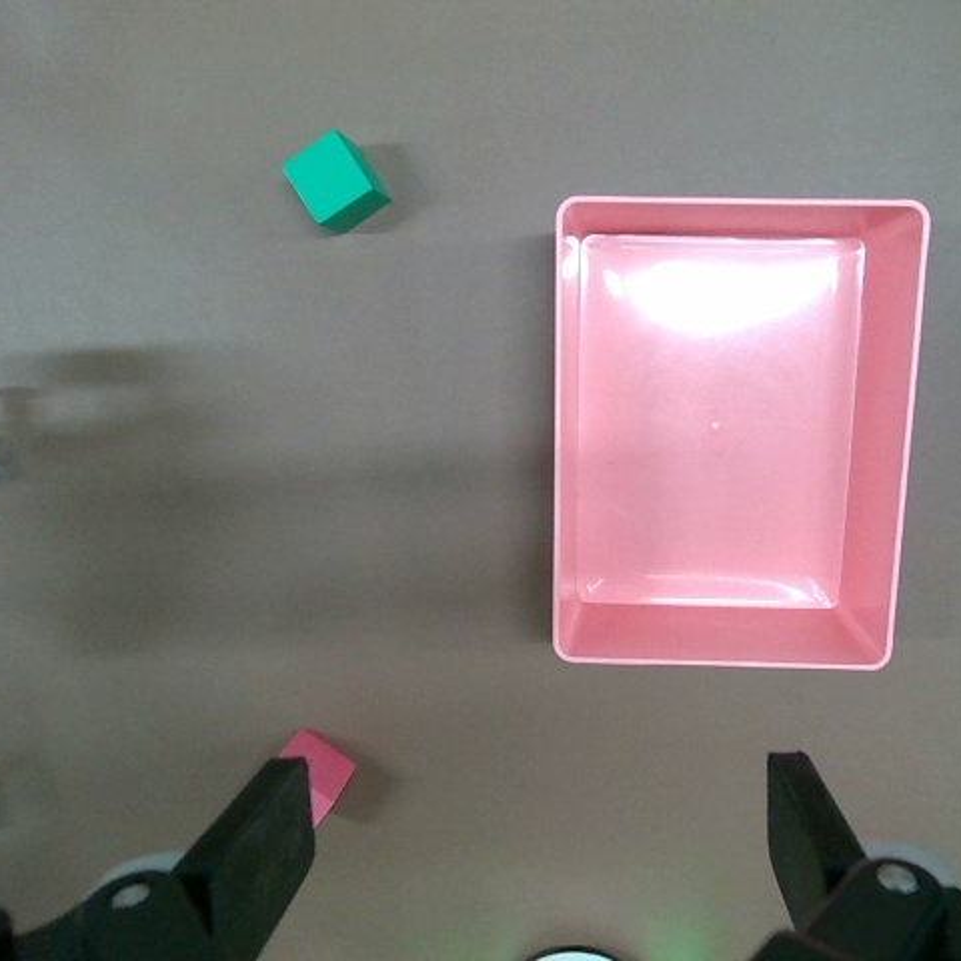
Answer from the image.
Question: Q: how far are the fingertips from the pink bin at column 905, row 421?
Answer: The distance from the fingertips to the pink bin at column 905, row 421 is 434 mm.

